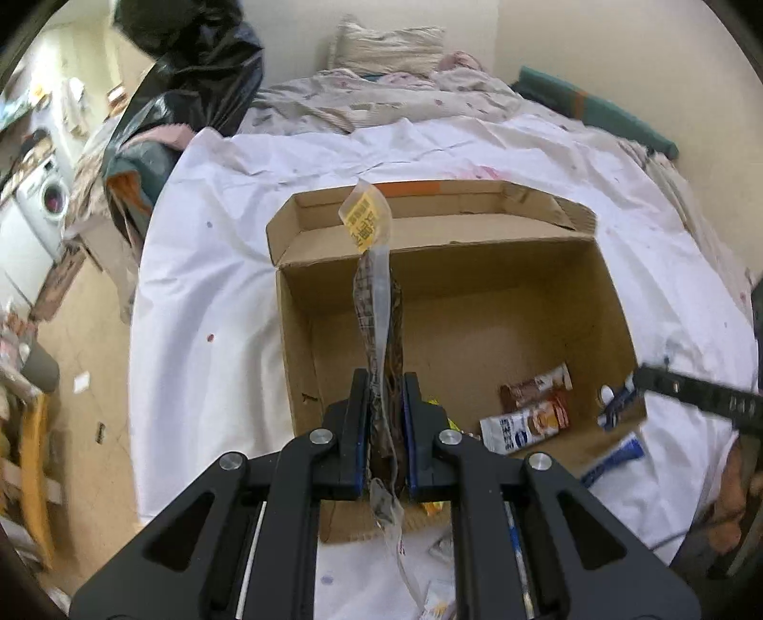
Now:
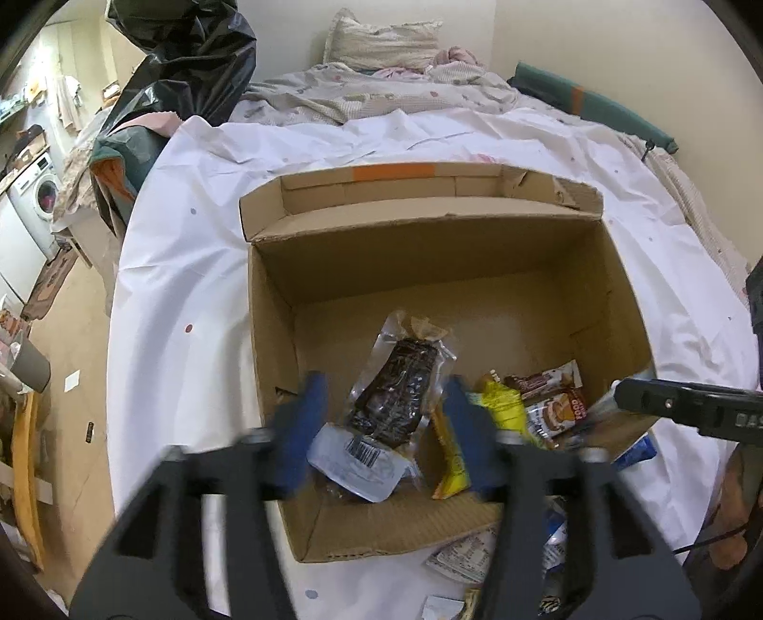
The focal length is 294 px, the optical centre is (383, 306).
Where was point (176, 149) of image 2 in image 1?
[190, 162]
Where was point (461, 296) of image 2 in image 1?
[463, 310]
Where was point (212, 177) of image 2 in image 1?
[226, 189]
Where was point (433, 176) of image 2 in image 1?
[438, 193]
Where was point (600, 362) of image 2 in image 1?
[589, 371]
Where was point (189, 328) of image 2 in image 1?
[210, 337]
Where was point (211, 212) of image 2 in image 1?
[227, 225]
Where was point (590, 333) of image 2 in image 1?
[581, 344]
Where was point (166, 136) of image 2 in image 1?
[179, 150]
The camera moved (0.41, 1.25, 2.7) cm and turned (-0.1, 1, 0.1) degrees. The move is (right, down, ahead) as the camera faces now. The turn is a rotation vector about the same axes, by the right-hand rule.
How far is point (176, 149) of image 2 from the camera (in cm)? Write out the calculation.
In image 1: (190, 162)
Lens distortion: too large to triangulate
Depth by eye: about 32.4 cm
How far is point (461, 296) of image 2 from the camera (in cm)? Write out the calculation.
In image 1: (463, 310)
Lens distortion: small
Corrected for the turn = (463, 310) rotated by (0.1, -1, -0.1) degrees = (458, 309)
Disparity in y = 309 - 296 = 13 px
Pixels from centre = 309 - 306 = 3 px
Depth = (focal length * move down - pixels from centre * move ahead) / disparity = (294 * 1.25 - 3 * 2.7) / 13 = (367.5 - 8.1) / 13 = 359.4 / 13 = 27.6 cm
